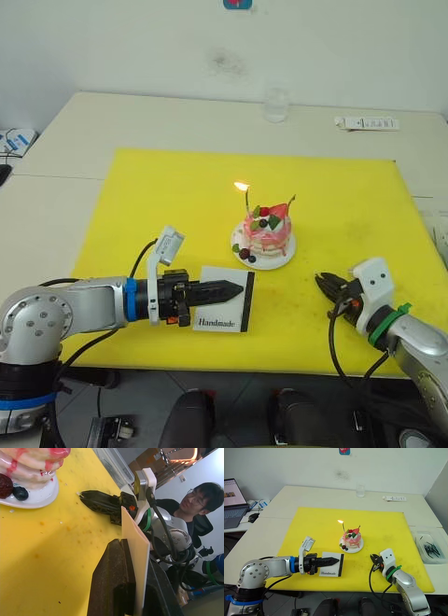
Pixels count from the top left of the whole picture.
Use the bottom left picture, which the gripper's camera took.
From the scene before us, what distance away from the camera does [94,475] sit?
0.34m

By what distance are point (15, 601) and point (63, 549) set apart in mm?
68

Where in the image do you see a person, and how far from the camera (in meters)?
(196,500), 0.893 meters

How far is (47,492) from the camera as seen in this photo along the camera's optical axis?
16.7 cm

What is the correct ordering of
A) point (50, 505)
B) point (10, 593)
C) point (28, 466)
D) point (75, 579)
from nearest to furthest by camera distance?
point (10, 593), point (28, 466), point (75, 579), point (50, 505)

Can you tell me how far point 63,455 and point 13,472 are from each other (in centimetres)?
4.9

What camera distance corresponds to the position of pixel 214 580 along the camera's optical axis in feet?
0.92

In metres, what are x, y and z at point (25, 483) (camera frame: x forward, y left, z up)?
(0.137, 0.088, 0.049)

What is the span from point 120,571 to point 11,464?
0.434ft

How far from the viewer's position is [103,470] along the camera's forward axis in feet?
1.36

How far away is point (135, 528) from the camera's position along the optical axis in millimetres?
63

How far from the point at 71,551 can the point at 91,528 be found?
0.215ft

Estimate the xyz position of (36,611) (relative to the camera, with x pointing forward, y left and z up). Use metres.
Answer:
(0.109, 0.061, -0.063)

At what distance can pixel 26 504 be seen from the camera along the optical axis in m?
0.14

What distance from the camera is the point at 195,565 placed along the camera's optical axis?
0.31 m

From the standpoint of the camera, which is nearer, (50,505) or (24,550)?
(24,550)

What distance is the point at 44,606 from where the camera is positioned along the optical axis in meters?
0.12

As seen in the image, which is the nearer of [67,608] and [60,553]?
[67,608]
